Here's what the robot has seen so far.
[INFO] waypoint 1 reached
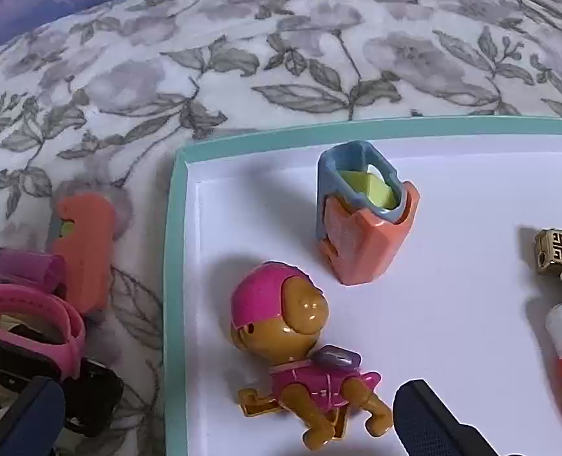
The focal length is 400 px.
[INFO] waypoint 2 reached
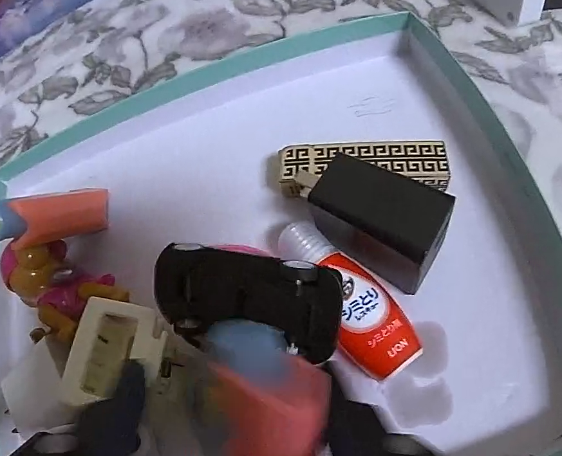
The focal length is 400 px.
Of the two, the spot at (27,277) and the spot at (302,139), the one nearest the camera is the spot at (27,277).
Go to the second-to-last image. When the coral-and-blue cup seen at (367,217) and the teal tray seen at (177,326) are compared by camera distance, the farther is the teal tray.
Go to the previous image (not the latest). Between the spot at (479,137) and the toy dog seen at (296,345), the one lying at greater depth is the spot at (479,137).
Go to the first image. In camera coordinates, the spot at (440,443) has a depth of 7.8 cm.
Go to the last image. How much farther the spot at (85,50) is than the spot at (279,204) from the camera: 11.1 cm.
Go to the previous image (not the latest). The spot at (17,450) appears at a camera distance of 6.4 cm.
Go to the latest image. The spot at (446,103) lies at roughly 19.3 cm from the camera.
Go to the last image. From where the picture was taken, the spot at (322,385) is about 9.9 cm away.
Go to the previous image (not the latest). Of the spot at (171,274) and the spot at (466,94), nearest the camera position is the spot at (171,274).
